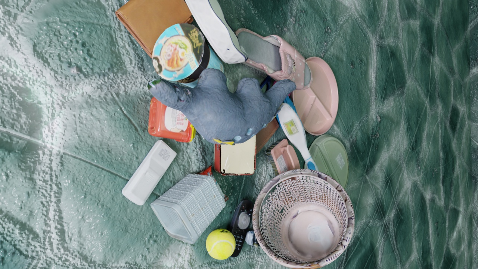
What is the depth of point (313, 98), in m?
0.99
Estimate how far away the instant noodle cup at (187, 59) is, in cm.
66.8
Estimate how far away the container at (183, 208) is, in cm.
68.7
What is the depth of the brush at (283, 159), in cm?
89.7
